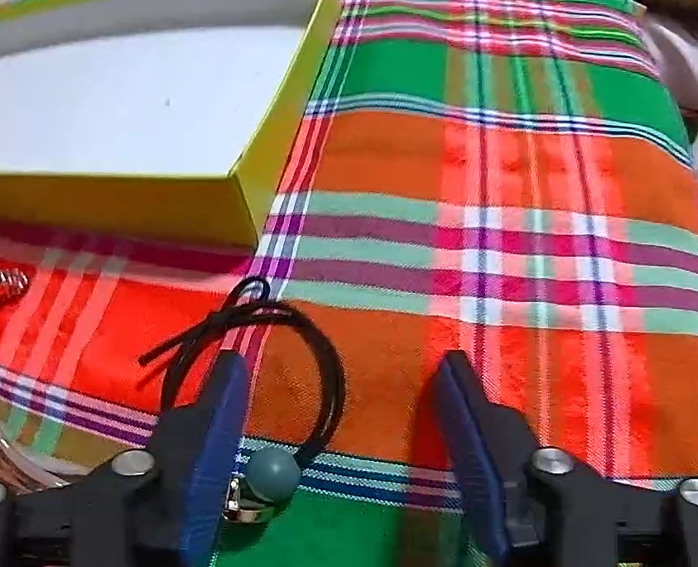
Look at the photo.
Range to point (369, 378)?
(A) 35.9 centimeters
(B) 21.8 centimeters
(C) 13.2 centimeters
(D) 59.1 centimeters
(C)
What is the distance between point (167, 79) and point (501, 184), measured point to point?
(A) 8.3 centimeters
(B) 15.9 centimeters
(B)
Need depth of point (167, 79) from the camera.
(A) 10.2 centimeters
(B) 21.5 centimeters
(B)
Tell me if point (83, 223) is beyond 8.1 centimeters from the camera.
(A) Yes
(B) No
(A)
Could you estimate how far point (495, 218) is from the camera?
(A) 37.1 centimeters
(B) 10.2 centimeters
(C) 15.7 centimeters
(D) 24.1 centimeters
(C)
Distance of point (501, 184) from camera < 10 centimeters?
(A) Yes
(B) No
(B)
